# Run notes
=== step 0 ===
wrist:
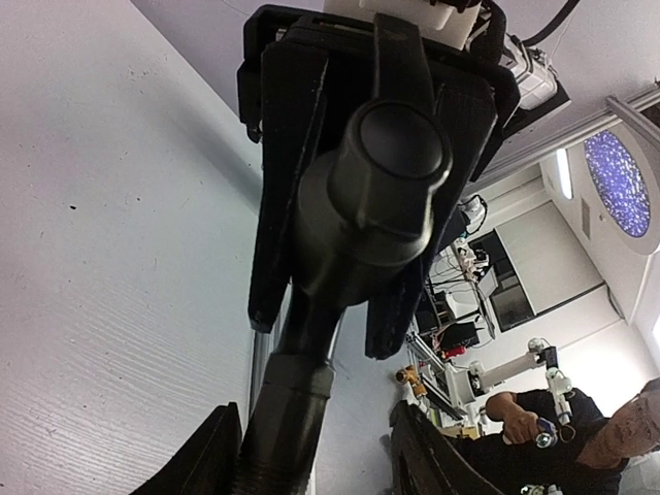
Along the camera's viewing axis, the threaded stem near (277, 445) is 0.080 m out.
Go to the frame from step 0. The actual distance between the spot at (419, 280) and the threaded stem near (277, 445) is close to 0.056 m.
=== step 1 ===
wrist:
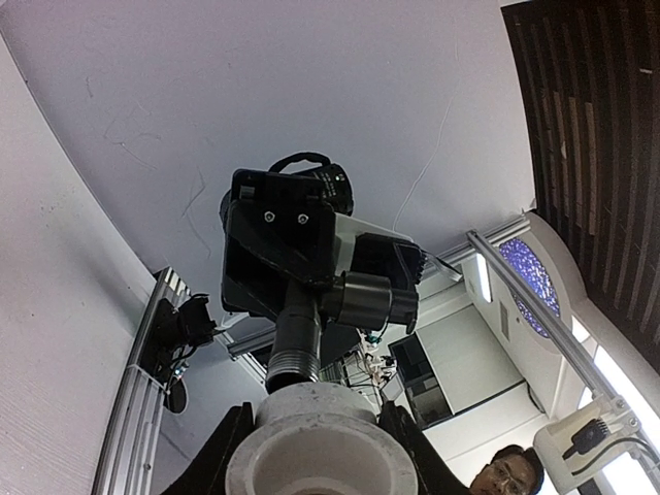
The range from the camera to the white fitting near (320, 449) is 0.066 m.
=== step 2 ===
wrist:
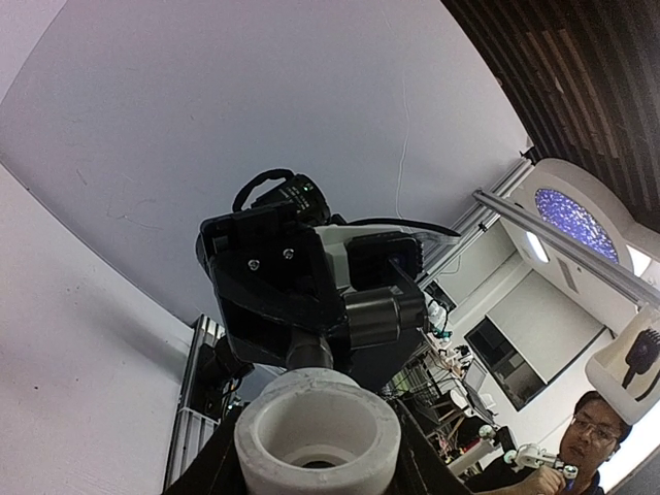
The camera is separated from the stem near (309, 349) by 0.148 m.
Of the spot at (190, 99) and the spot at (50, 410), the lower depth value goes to the spot at (50, 410).
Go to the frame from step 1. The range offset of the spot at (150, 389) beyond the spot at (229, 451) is 0.486 m.
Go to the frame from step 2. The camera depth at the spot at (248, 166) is 0.724 m.
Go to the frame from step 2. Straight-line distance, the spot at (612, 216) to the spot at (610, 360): 2.477 m.
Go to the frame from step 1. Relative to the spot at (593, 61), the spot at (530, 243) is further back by 1.324 m.
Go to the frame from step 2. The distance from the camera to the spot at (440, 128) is 0.745 m.
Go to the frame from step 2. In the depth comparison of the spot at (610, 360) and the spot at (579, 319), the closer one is the spot at (610, 360).
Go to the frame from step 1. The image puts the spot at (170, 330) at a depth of 0.628 m.
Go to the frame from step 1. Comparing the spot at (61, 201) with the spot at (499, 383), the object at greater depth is the spot at (499, 383).
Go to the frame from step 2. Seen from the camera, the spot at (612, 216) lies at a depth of 2.003 m.
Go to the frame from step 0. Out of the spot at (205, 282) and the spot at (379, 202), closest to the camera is the spot at (379, 202).
